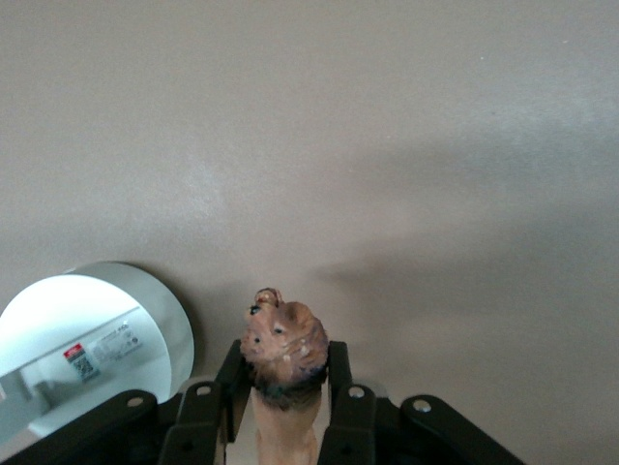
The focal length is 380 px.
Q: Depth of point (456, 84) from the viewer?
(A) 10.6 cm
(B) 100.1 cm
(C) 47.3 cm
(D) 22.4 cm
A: D
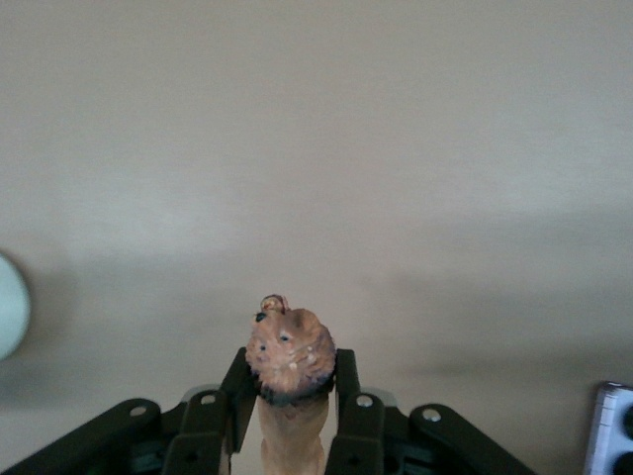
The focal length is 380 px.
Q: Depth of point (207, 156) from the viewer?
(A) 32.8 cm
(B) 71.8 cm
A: A
